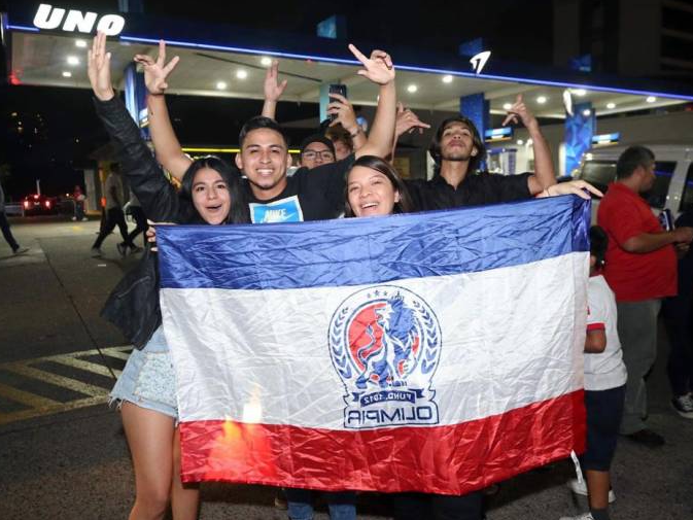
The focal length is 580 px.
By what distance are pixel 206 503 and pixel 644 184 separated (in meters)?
3.68

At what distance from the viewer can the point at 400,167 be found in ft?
96.6

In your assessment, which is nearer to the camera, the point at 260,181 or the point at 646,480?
the point at 260,181

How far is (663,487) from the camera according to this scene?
3495 mm

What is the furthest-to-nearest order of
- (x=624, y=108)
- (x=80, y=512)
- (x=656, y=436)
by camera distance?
(x=624, y=108)
(x=656, y=436)
(x=80, y=512)

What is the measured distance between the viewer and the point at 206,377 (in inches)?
91.2

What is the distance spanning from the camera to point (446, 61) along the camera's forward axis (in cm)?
1546

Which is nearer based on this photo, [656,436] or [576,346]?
[576,346]

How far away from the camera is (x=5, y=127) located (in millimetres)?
61657

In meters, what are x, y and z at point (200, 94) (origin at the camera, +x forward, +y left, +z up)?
(18.42, 4.62, 5.24)

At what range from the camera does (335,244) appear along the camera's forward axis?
87.5 inches

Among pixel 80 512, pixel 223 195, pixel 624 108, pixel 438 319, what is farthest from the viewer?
pixel 624 108

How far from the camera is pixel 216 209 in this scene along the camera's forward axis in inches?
104

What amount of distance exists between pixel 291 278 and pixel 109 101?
1.16m

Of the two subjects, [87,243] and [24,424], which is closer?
[24,424]

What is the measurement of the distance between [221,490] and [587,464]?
218cm

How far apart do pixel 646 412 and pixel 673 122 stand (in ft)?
80.2

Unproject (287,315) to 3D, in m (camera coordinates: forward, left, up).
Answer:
(2.26, 0.23, -0.22)

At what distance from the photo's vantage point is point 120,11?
1100 cm

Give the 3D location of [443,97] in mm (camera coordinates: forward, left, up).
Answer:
(20663, -3459, 5810)

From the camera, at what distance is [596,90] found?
1900cm

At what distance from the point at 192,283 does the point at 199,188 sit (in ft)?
1.66

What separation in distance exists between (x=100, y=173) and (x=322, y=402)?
38622 mm
